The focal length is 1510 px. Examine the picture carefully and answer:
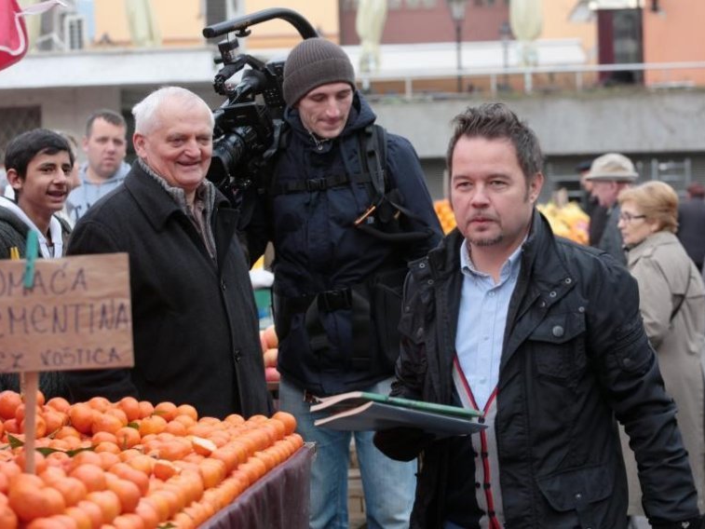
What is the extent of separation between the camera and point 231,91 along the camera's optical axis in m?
5.75

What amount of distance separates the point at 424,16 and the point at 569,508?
41321 mm

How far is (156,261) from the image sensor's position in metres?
4.82

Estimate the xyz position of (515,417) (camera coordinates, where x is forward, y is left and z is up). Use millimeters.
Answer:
(3750, -404, -380)

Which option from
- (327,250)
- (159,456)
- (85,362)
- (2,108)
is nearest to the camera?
(85,362)

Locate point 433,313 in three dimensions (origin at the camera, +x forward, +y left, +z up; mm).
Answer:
(3914, -210, -127)

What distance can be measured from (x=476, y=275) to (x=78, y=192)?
16.5 feet

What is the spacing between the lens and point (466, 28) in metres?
44.4

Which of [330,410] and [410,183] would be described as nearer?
[330,410]

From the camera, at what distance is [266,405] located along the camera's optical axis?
206 inches

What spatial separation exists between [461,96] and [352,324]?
2581 centimetres

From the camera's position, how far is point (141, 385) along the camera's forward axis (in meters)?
4.91

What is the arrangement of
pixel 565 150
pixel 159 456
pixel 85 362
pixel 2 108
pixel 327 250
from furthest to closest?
pixel 565 150
pixel 2 108
pixel 327 250
pixel 159 456
pixel 85 362

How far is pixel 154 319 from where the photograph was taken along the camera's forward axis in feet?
15.9

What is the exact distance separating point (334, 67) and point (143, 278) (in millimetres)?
1183

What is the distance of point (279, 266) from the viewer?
5727 millimetres

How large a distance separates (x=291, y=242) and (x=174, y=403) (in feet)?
3.20

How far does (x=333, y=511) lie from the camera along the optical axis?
5820 millimetres

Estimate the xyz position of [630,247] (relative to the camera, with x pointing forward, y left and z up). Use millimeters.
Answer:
(7842, -1440, 89)

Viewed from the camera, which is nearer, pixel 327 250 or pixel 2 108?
pixel 327 250

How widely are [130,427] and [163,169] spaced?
0.97 meters

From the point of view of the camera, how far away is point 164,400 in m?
4.90

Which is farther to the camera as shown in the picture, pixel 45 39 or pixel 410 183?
pixel 45 39
